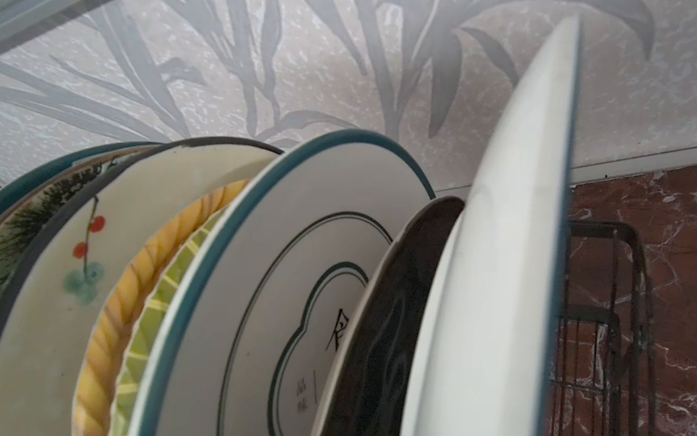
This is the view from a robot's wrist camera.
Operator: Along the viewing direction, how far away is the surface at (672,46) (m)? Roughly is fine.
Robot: About 0.32 m from the camera.
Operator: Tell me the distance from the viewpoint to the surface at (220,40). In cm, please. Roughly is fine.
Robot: Roughly 42 cm.
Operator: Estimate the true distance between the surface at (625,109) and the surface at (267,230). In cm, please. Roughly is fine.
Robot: roughly 44 cm
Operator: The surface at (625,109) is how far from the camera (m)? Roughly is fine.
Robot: 0.39 m or so.
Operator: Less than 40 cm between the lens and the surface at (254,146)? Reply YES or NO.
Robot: YES.
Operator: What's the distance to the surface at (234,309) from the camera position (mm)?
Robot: It's about 115 mm away.
